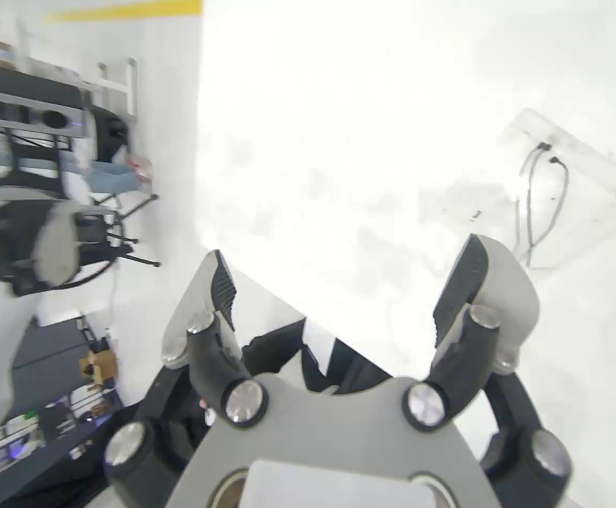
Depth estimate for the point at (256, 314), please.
It's about 63.5 in away.
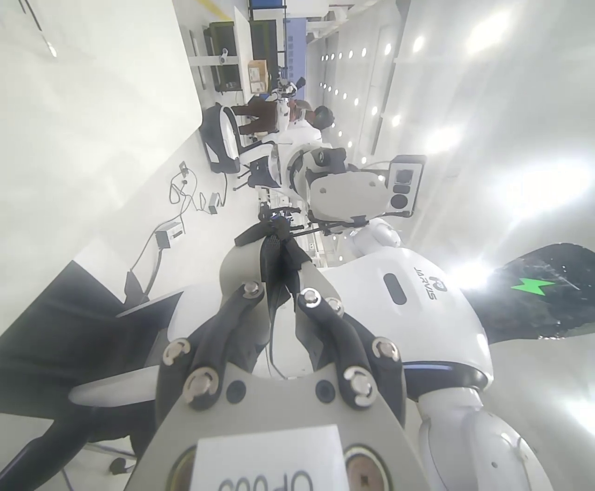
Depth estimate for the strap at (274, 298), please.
It's about 4.6 in away.
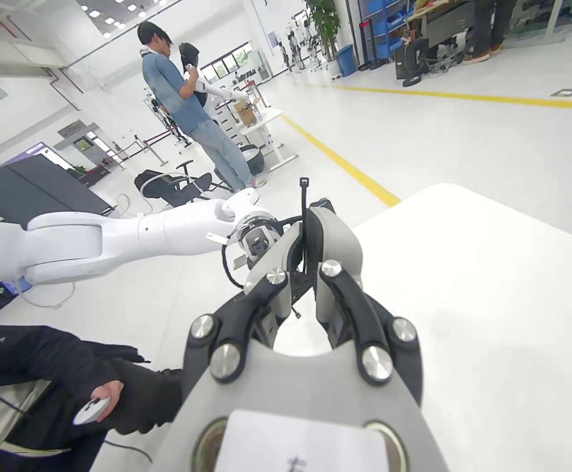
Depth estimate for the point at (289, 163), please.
It's about 103.2 in away.
